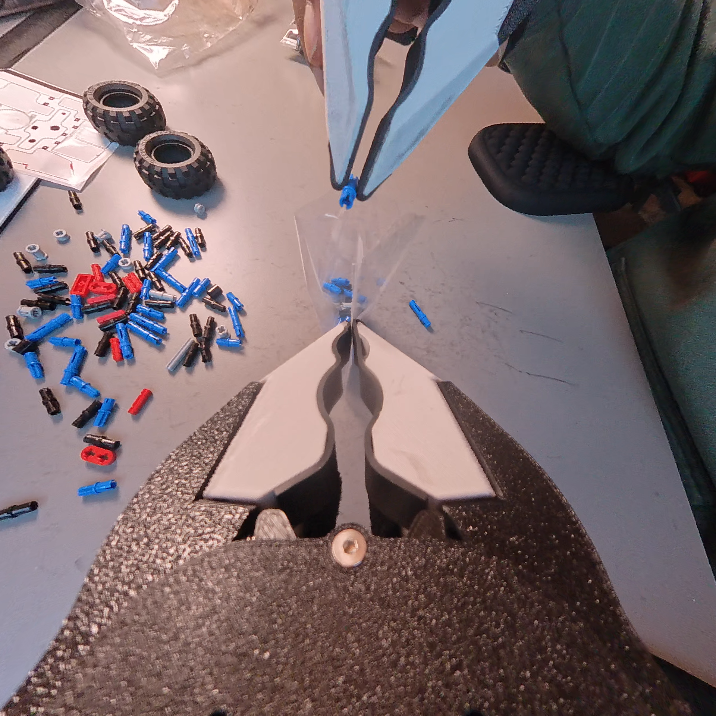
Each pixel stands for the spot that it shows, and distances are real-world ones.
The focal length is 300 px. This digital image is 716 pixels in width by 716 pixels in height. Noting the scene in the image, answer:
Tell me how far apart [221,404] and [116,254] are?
0.433 feet

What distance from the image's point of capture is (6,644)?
128 mm

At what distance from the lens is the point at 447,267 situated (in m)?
0.258

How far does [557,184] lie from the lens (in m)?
0.298

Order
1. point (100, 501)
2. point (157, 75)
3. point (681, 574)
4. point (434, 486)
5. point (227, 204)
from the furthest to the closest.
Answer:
1. point (157, 75)
2. point (227, 204)
3. point (681, 574)
4. point (100, 501)
5. point (434, 486)

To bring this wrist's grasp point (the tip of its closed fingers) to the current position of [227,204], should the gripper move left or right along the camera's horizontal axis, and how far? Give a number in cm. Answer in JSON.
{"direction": "left", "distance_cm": 10.8}

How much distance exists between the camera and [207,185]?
9.59 inches

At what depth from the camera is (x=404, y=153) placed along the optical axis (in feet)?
0.371

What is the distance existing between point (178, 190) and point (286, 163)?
101 mm

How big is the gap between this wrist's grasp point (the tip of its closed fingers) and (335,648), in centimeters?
12.4

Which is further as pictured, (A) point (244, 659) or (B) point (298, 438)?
(B) point (298, 438)

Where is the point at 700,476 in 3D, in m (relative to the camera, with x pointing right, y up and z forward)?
(0.237, -0.082, 0.208)

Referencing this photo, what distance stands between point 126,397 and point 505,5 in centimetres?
24.0

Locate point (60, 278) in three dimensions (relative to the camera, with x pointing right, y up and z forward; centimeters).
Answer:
(-19.8, 5.3, 20.0)

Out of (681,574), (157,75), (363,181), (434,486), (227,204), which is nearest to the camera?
(434,486)

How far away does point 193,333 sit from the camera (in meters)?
0.193

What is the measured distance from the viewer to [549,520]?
0.060 metres

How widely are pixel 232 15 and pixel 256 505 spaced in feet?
1.714

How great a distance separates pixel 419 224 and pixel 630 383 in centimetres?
21.6

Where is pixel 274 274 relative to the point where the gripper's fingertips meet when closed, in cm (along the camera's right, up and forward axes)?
(-6.4, 4.9, 7.5)

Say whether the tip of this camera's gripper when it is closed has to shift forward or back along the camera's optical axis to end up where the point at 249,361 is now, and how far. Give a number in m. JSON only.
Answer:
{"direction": "forward", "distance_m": 0.044}

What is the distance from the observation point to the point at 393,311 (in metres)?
0.231

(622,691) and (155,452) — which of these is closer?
(622,691)

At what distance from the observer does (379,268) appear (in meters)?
0.240

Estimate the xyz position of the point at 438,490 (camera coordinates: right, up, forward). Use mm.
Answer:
(18, -29, 66)

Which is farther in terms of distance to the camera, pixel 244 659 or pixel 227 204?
pixel 227 204

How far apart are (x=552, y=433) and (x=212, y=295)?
10.02 inches
